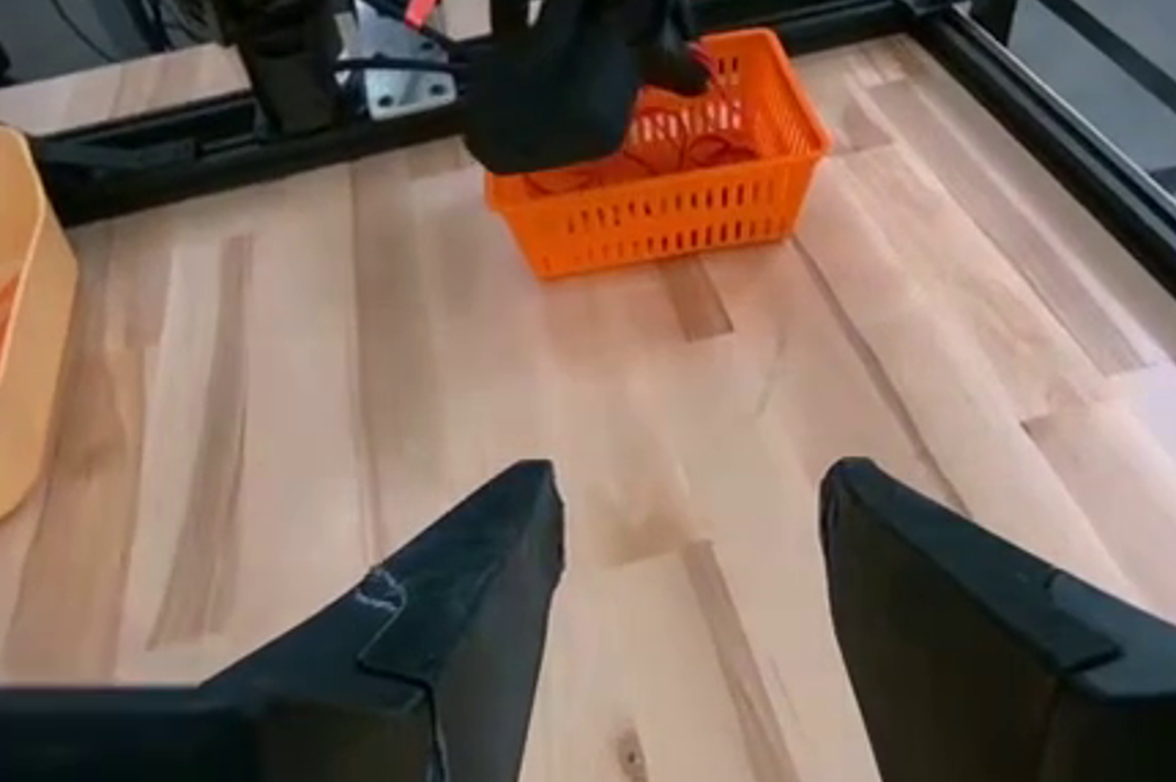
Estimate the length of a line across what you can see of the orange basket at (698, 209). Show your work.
Real span ≈ 15.0 cm
Edges: (533, 270), (807, 99)
Span in pixels = √((807 - 533)² + (270 - 99)²) = 323 px
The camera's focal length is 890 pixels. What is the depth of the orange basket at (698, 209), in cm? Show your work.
Depth = focal length × real span / span in pixels = 890 × 15.0 / 323 = 41.3 cm
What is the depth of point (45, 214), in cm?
42.4
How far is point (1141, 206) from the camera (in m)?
0.398
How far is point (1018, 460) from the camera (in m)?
0.336
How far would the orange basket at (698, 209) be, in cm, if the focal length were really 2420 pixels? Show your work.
Depth = focal length × real span / span in pixels = 2420 × 15.0 / 323 = 112.4 cm
